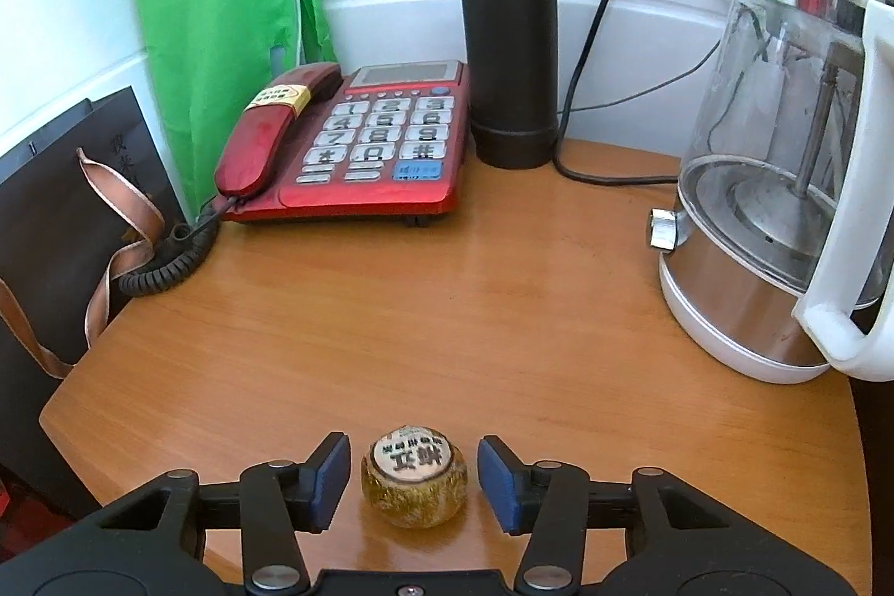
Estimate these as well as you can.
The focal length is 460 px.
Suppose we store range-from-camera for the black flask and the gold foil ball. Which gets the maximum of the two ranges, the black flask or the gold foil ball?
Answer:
the black flask
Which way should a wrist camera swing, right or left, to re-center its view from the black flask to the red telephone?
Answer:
left
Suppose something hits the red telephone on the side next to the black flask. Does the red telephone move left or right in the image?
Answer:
left
